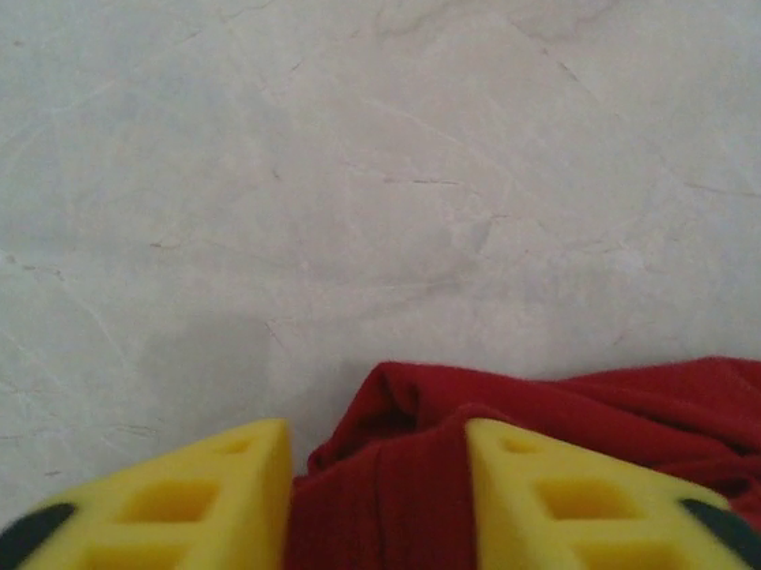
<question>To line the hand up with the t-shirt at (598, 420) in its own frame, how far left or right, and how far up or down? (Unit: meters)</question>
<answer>right by 0.059; down by 0.031</answer>
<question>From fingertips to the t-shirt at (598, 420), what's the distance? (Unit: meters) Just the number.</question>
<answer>0.077</answer>
